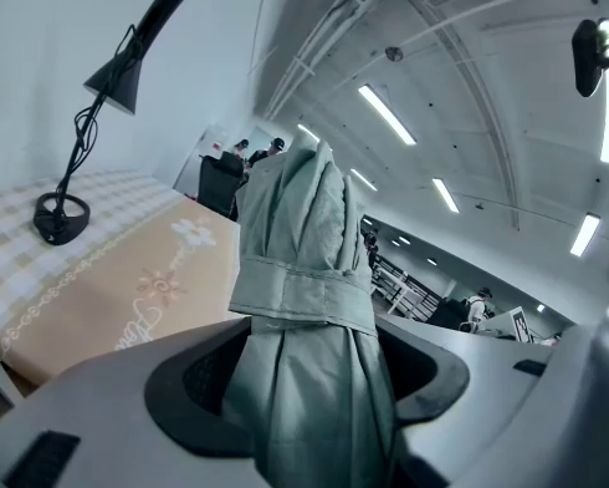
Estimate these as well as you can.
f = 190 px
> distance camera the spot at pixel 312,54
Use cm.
178.8
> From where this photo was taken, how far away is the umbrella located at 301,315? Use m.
0.088
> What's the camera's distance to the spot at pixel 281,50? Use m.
2.164
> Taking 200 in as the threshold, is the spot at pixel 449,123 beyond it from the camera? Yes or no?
no
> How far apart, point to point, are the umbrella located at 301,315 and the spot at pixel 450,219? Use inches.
225.6
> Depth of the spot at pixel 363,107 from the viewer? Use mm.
3438
